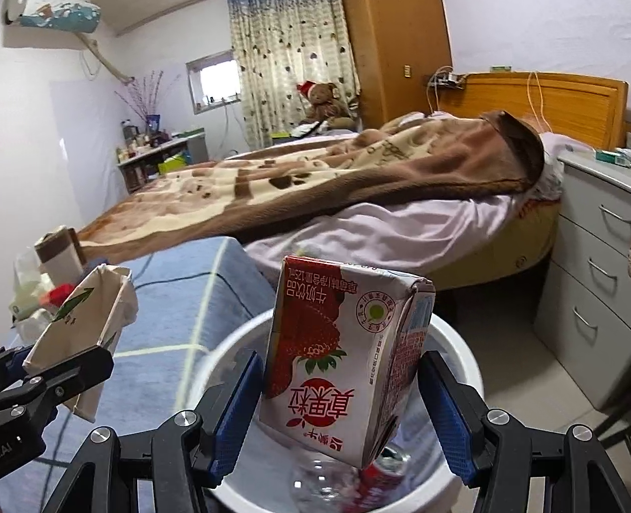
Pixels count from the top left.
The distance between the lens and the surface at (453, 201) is 0.645 m.
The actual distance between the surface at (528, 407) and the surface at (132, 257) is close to 1.085 m.
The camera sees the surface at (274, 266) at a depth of 0.609 m.
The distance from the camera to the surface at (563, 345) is 0.627 m.
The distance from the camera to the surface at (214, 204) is 0.957 m.
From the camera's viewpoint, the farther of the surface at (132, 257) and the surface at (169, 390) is the surface at (132, 257).
